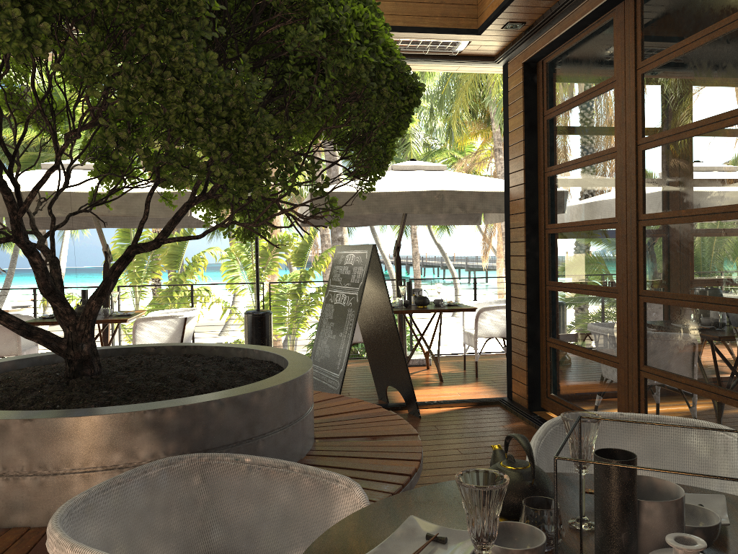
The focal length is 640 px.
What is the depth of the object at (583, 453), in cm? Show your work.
Edges: (578, 411), (578, 530)
Real size ~ 24.5 cm
Apparent size = 530 - 411 = 119 px
Distance from the camera = focal length * real size / apparent size = 640 * 24.5 / 119 = 131.8 cm
